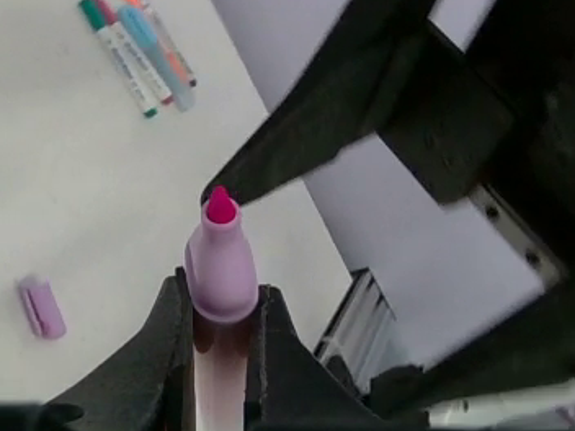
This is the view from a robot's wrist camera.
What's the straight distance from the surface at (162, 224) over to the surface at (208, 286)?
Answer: 469 mm
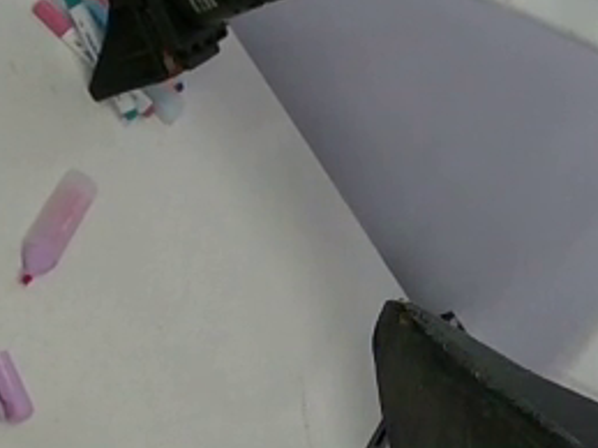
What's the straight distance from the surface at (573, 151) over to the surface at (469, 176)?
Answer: 94 mm
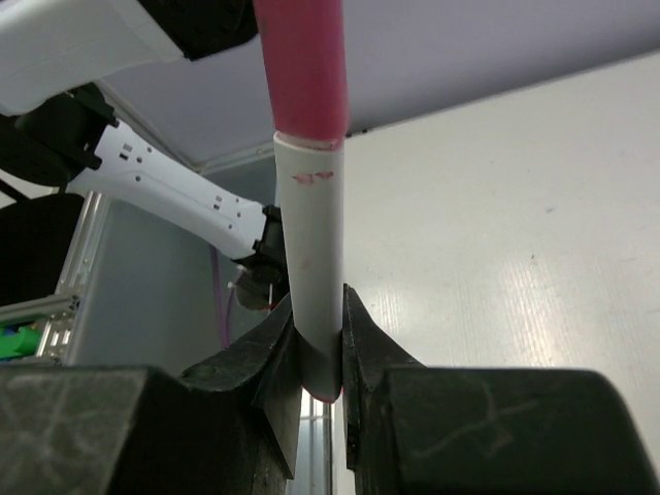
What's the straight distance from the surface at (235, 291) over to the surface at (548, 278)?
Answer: 450 mm
